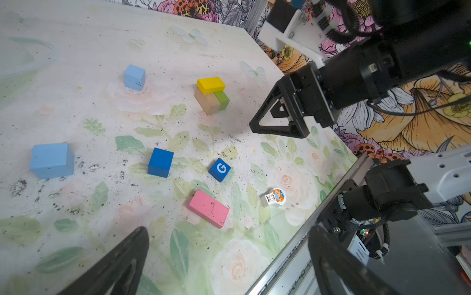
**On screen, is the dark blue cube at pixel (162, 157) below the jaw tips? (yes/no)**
no

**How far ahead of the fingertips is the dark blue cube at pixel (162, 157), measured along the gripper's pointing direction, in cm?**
about 15.6cm

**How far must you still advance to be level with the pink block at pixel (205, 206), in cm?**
about 12.5cm

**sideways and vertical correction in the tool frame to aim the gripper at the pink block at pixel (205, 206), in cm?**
left 3.6cm; down 10.9cm

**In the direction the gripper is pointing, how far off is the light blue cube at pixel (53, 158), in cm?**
about 10.9cm

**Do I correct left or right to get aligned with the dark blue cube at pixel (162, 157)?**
left

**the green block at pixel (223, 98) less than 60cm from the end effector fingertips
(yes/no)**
yes

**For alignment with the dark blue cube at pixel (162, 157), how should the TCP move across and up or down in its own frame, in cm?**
left 9.9cm; down 4.5cm

